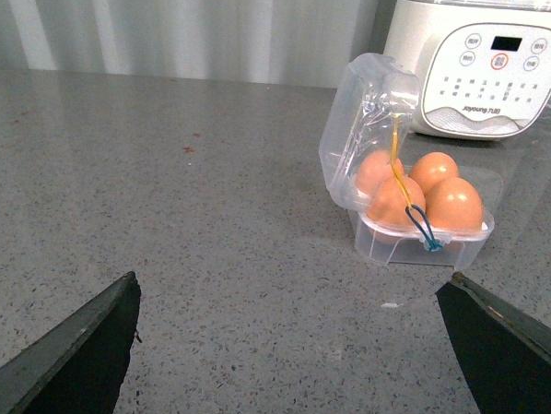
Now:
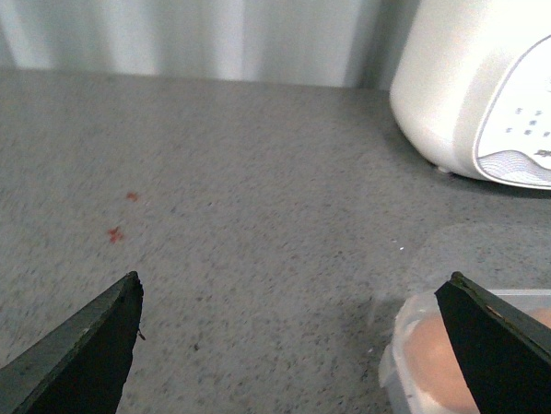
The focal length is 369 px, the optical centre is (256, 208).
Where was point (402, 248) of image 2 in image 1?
hidden
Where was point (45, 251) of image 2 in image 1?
[145, 156]
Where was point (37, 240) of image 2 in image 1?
[140, 151]
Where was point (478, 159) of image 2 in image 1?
[425, 114]
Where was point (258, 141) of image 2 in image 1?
[278, 114]
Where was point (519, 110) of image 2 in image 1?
[446, 78]
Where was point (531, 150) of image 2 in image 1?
[459, 107]
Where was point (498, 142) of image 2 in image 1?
[436, 101]
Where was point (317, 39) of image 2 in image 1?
[325, 49]
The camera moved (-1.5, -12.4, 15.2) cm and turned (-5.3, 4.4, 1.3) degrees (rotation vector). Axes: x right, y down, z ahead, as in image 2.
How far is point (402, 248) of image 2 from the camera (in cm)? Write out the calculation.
Same point in image 1: hidden, so can't triangulate
Estimated depth ≈ 28.0 cm
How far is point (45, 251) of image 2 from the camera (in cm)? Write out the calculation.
Same point in image 1: (145, 156)
Lens distortion: small
Without the rotation = (145, 156) rotated by (5.3, -4.4, -1.3) degrees = (109, 122)
Parallax in y = 122 − 251 = -129 px
Pixels from centre = 122 − 208 = -86 px
Depth = (focal length × move down − pixels from centre × move ahead) / parallax = (369 × (-12.4) − (-86) × 15.2) / (-129) = (-4575.6 − (-1307.2)) / (-129) = -3268.4 / (-129) = 25.3 cm
